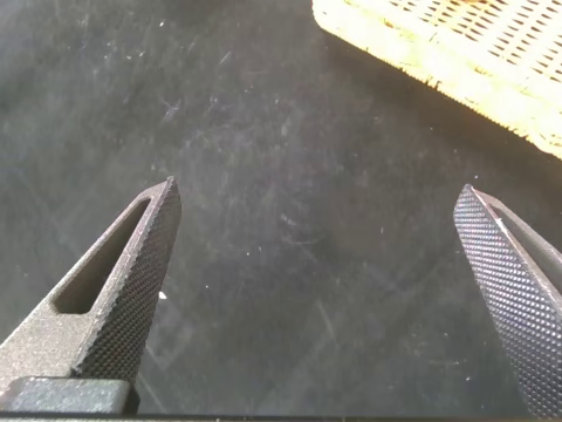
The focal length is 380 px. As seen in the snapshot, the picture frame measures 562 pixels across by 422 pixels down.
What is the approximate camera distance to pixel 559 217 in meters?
0.231

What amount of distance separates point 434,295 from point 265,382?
0.142 meters

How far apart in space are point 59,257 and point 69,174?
88 millimetres

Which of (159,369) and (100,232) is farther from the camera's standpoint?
(100,232)

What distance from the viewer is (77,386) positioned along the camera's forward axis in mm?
67

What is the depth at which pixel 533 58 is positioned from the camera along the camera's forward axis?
24.5cm

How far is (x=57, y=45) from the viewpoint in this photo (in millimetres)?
448

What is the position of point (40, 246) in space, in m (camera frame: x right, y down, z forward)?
(-0.257, 0.038, 0.408)

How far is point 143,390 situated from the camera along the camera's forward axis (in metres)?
0.331

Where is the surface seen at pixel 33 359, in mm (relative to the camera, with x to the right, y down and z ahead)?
(-47, 28, 72)

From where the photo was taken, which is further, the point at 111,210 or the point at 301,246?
the point at 111,210

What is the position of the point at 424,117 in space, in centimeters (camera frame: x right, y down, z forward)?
(10.4, -6.7, 27.3)

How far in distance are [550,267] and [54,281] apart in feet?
1.403

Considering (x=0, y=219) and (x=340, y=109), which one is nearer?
(x=340, y=109)

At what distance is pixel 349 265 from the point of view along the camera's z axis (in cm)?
27.8

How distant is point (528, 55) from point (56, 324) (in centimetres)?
29.6

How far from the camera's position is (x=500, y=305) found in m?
0.106

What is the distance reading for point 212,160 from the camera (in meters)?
0.339

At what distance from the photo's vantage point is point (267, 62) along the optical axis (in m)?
0.334

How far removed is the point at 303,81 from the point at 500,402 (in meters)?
0.269

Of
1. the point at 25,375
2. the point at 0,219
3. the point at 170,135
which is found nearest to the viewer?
the point at 25,375

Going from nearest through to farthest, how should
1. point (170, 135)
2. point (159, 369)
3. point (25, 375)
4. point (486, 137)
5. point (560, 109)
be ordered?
point (25, 375)
point (560, 109)
point (486, 137)
point (159, 369)
point (170, 135)

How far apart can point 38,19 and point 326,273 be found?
47.8cm
